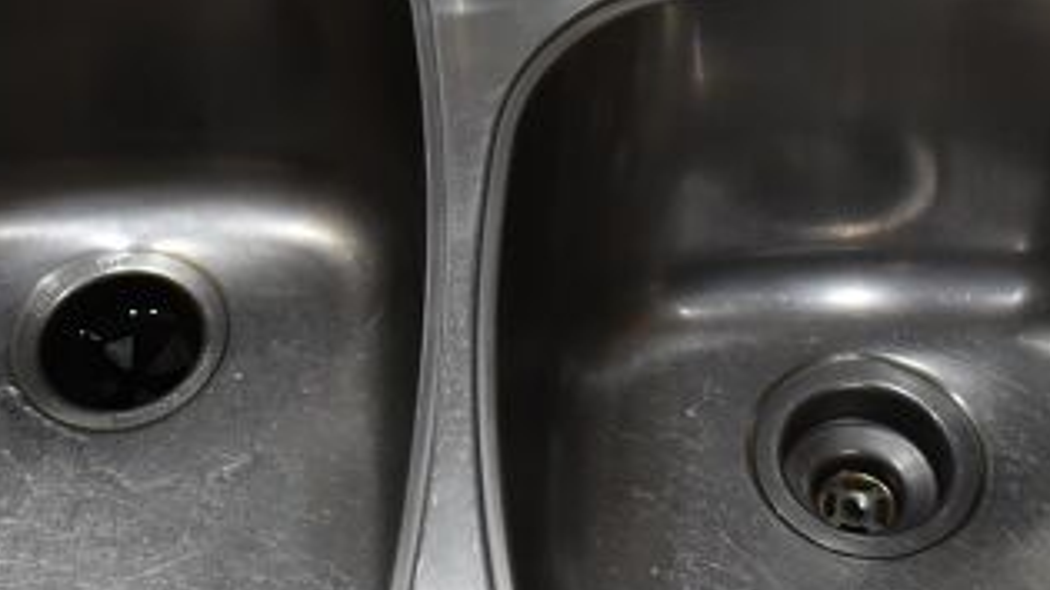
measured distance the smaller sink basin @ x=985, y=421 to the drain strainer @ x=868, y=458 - 0.053 metres
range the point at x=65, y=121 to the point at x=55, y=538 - 0.208 metres
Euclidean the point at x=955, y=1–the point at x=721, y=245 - 0.160 metres
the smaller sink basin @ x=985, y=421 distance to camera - 1.097 metres
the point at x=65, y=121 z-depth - 1.186 metres
